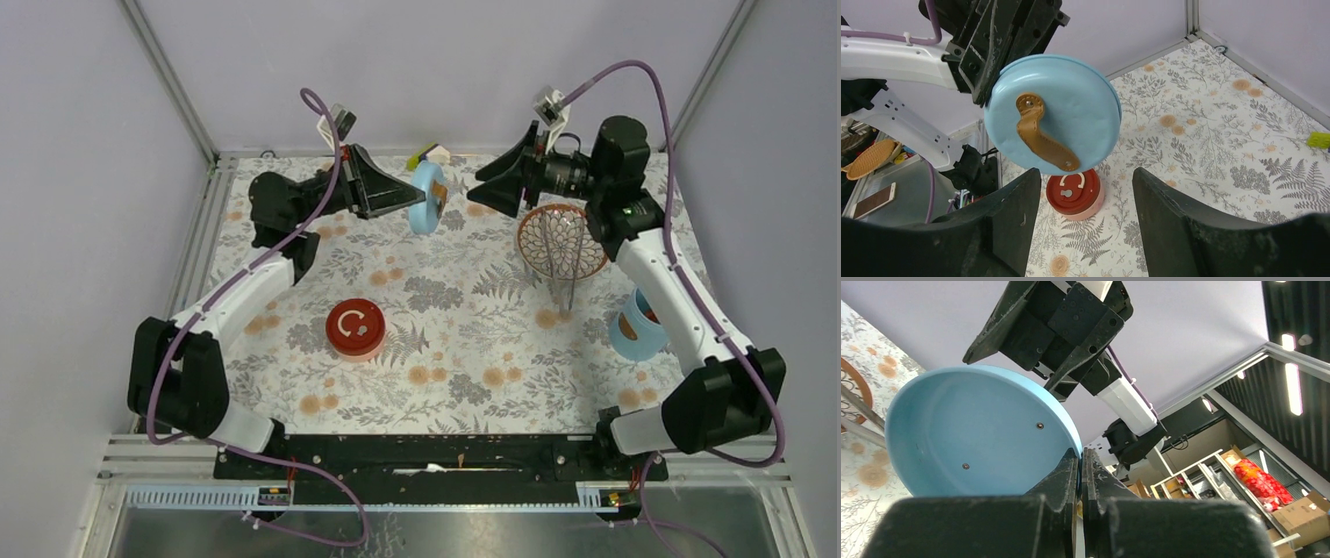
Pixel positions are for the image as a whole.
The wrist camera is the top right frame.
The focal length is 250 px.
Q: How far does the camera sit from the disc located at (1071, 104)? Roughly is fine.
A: ~0.17 m
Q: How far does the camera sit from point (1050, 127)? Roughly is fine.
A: ~0.18 m
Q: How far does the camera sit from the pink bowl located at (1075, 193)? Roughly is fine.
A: ~0.51 m
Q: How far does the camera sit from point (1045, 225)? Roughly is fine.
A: ~0.55 m
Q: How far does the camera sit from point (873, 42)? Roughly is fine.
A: ~0.33 m
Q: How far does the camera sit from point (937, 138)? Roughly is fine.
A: ~0.51 m
